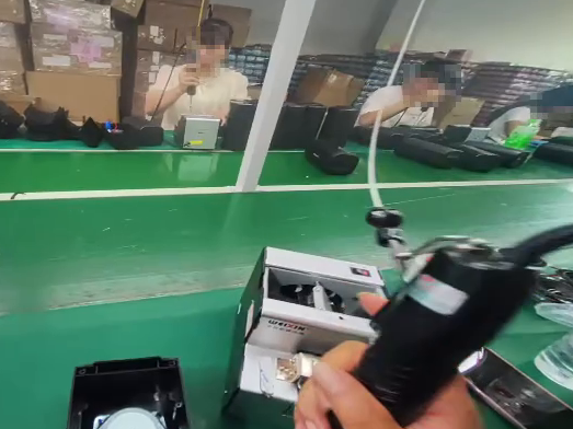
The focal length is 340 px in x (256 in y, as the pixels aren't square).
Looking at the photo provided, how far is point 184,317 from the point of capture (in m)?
0.415

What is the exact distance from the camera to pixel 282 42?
2.318 feet

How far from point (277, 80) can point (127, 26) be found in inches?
124.59

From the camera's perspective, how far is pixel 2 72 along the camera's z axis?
2223 millimetres

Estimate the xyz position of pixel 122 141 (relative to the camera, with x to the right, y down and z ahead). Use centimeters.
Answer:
(-56.4, -34.5, 109.5)

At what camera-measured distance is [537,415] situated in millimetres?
606

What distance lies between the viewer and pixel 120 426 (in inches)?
9.99

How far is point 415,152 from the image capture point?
1.628 metres

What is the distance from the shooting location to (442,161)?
163.9 cm

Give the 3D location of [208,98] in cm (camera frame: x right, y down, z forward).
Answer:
(-34.2, -68.9, 149.2)

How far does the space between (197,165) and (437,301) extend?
116.1 centimetres

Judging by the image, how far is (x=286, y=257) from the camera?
1.327ft

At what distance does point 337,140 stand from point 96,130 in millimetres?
919

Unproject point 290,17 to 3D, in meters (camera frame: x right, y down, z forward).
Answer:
(0.002, -0.504, 0.687)

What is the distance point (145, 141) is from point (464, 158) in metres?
1.239

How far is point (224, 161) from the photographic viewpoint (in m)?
1.323
